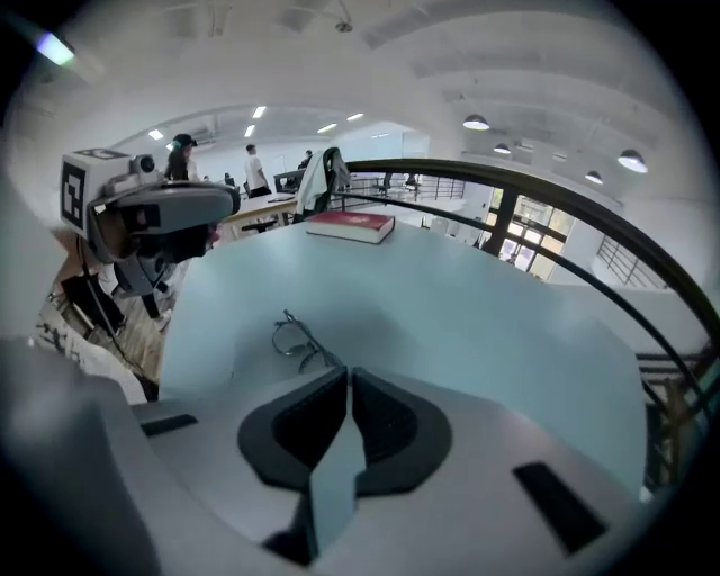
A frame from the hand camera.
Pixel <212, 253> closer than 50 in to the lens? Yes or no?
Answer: yes
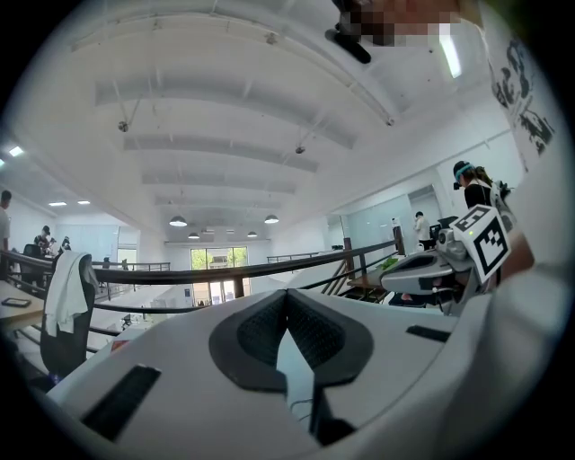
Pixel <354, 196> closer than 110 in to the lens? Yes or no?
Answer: no
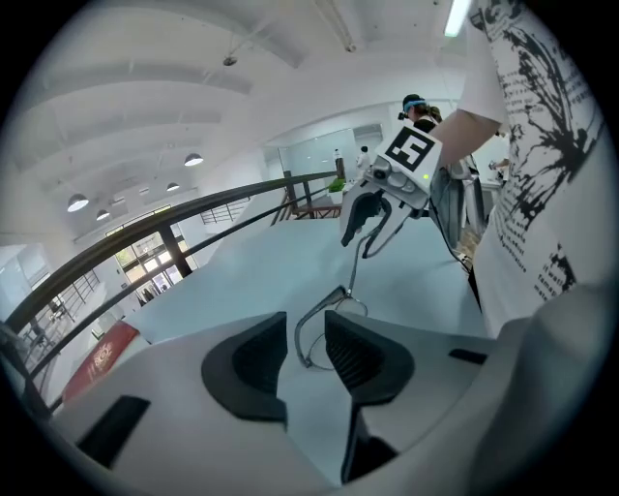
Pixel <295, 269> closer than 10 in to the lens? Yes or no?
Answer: no
